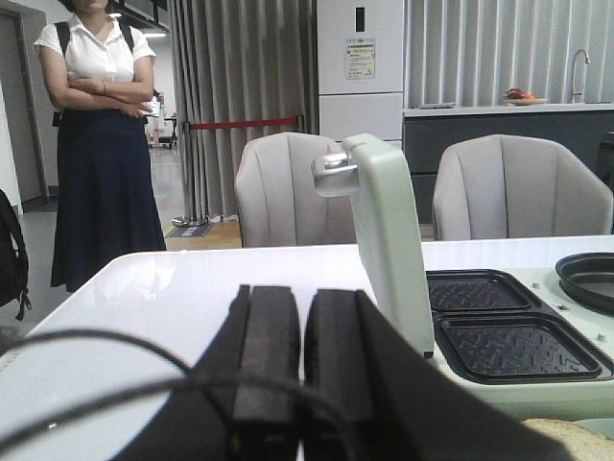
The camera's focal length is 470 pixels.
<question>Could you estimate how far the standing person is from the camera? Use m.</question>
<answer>1.98</answer>
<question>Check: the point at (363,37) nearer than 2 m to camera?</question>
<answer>No.</answer>
